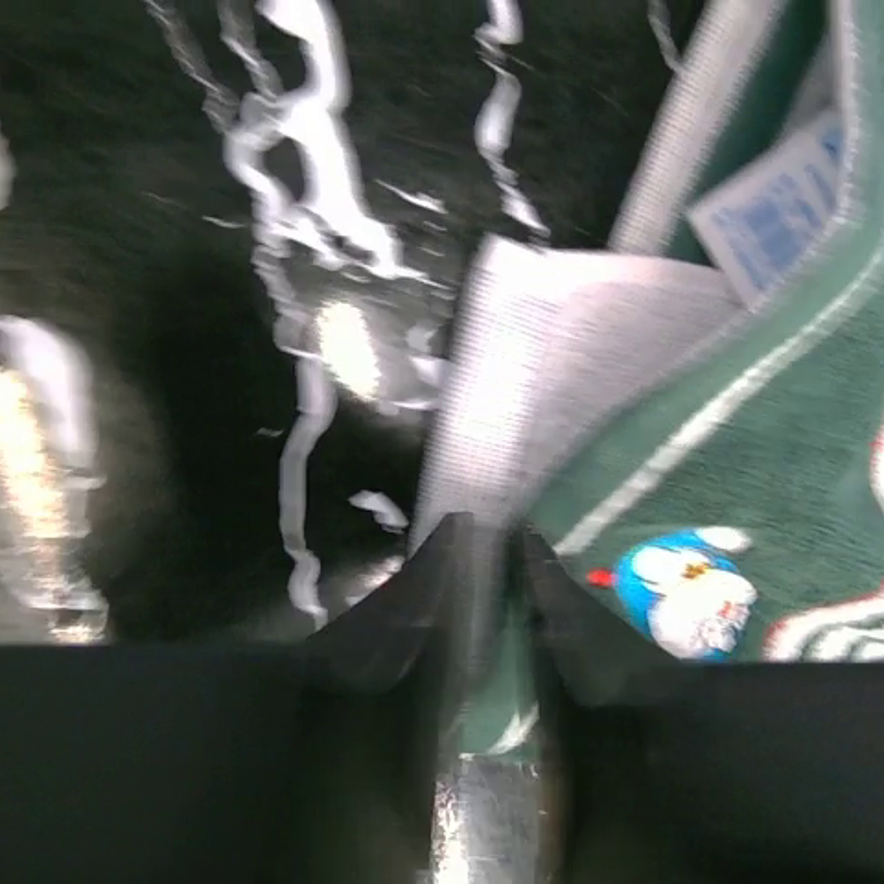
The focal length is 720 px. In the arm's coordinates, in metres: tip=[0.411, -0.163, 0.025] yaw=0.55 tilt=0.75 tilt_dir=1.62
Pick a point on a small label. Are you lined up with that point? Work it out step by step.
Small label: pixel (761, 220)
Where the gripper would land if it went straight down: (486, 538)
Gap right in the image ≈ 0.066 m
Gap up in the image ≈ 0.067 m
Image right, in the arm's axes = (cos(yaw), sin(yaw)) = (cos(0.55), sin(0.55)) = (0.853, 0.523)
Image up, in the arm's axes = (-sin(yaw), cos(yaw)) = (-0.523, 0.853)
Move = gap right × image right + gap up × image up = 0.066 × (0.853, 0.523) + 0.067 × (-0.523, 0.853) = (0.021, 0.092) m
Goal = tip + move = (0.411, -0.163) + (0.021, 0.092) = (0.432, -0.071) m
Length of the move = √(0.021² + 0.092²) = 0.094 m
Lined up (within 0.02 m)? 0.094 ≥ 0.02, so no
